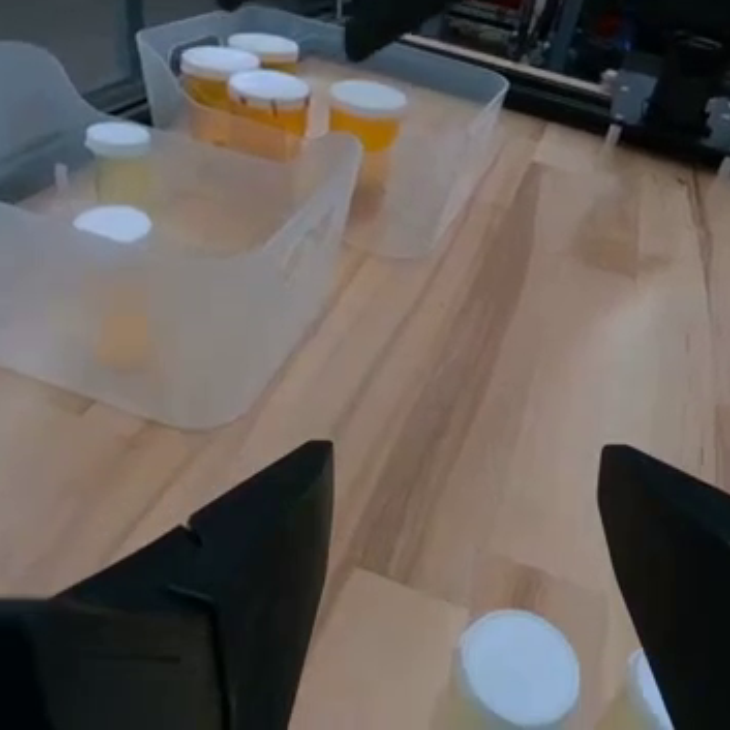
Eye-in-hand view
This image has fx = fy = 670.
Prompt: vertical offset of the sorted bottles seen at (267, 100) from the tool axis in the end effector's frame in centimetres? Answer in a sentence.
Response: You need 6.7 centimeters up.

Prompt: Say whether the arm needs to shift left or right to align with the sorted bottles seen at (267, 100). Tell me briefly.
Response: Going by the photo, left.

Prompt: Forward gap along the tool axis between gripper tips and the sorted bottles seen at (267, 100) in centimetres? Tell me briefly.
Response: About 29.0 centimeters along the axis.

